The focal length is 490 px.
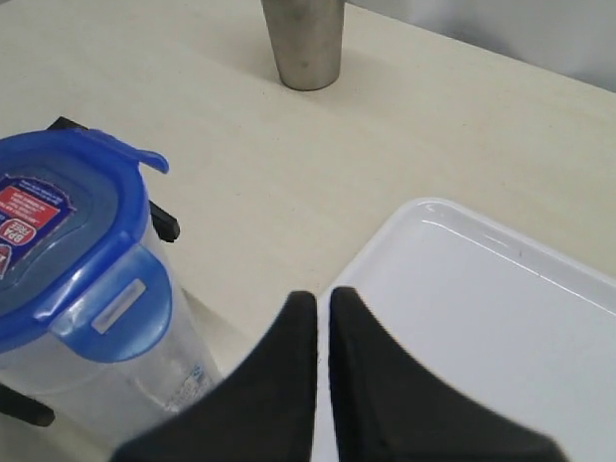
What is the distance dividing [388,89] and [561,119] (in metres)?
0.161

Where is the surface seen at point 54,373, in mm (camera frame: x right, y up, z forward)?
(-85, -47, 167)

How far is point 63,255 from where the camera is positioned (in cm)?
15.6

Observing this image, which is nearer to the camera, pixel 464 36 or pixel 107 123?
pixel 107 123

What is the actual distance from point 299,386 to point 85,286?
103 mm

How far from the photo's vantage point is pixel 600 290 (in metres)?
0.331

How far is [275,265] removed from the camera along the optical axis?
1.180 ft

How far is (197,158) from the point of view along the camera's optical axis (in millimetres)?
438

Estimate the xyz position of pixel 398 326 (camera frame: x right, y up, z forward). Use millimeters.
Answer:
(60, -63, 326)

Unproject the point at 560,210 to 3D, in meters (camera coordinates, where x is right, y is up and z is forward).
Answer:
(0.195, 0.016, 0.383)

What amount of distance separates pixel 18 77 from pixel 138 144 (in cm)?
19.9

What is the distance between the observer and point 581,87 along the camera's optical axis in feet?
1.571

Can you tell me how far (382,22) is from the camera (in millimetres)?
576

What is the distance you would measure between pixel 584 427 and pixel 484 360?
6.1 centimetres

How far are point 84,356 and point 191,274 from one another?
20.5cm

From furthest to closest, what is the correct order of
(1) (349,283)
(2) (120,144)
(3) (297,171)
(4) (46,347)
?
(3) (297,171)
(1) (349,283)
(2) (120,144)
(4) (46,347)

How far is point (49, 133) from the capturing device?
0.632 ft

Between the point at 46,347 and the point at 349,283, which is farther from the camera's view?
the point at 349,283

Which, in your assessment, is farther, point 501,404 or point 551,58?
point 551,58

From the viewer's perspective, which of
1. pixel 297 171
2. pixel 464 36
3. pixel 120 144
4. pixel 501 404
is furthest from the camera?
pixel 464 36

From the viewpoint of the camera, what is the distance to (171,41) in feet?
1.869

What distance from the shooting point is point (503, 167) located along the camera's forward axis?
415 mm

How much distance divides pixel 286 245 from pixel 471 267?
5.29 inches
